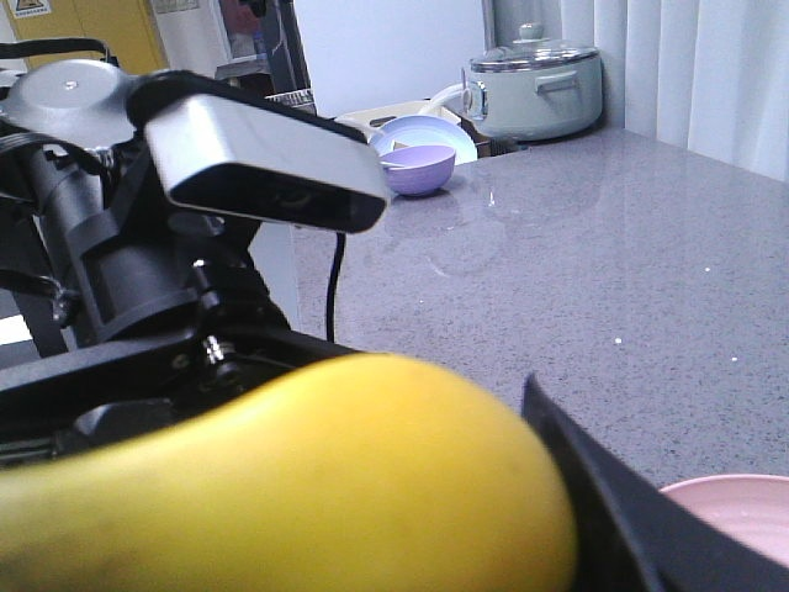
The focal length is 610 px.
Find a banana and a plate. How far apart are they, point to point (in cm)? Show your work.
Banana: at (367, 471), depth ≈ 6.8 cm
Plate: at (412, 130), depth ≈ 120.2 cm
Offset across the image ≈ 32.4 cm
Depth offset = 120.2 - 6.8 = 113.4 cm
Total distance = √(offset across the image² + depth offset²) = √(32.4² + 113.4²) = 117.9 cm
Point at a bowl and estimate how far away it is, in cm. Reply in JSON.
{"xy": [425, 167], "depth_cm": 90.5}
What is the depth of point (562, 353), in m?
0.52
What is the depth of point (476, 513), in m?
0.07
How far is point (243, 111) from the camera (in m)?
0.16
